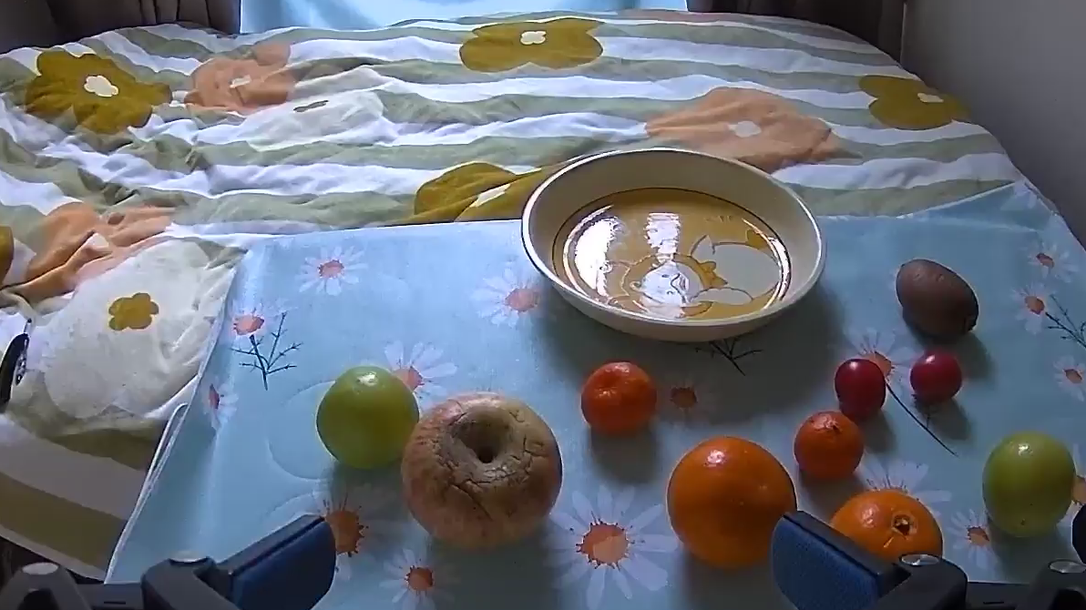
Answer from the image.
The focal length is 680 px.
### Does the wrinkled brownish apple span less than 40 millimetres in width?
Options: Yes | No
No

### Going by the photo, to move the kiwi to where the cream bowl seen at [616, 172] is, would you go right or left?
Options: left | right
left

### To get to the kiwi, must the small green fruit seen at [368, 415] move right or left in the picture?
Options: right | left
right

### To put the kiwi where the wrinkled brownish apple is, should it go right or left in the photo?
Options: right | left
left

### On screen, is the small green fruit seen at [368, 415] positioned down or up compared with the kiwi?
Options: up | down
down

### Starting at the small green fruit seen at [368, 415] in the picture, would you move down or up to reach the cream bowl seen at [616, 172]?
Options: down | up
up

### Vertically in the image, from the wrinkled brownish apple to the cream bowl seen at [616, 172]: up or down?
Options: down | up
up

